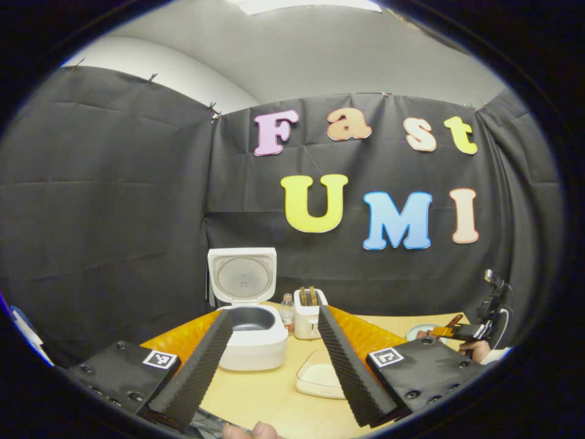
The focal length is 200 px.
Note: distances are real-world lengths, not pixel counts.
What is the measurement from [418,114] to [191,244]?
1636 mm

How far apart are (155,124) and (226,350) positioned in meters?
1.28

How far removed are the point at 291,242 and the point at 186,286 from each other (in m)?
0.69

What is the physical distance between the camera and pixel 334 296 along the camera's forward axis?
95.0 centimetres

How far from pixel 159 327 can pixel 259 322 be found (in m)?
0.62

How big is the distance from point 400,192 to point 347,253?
44.0 cm

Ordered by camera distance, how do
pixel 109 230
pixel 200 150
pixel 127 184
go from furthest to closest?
pixel 200 150 > pixel 127 184 > pixel 109 230

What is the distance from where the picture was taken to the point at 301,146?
1055 millimetres

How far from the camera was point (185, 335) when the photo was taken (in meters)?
0.09

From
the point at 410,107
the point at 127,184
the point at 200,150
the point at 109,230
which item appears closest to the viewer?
the point at 109,230

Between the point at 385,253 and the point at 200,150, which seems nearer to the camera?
the point at 385,253

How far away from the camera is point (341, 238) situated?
0.96 m

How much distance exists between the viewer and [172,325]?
80.5cm

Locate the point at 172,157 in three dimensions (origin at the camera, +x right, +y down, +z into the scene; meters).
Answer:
(-0.700, -0.424, 0.937)

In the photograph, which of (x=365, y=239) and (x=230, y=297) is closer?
(x=230, y=297)

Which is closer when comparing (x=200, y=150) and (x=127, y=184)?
(x=127, y=184)

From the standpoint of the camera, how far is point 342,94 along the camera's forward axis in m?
0.98

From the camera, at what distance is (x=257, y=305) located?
2.314 feet

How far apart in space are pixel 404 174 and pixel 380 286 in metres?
0.65

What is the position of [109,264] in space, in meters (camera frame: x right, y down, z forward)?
(-0.801, 0.228, 0.549)

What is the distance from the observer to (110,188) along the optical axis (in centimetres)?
58.0

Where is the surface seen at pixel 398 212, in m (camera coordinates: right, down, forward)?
(0.522, -0.041, 0.858)

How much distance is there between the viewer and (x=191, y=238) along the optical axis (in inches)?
41.67
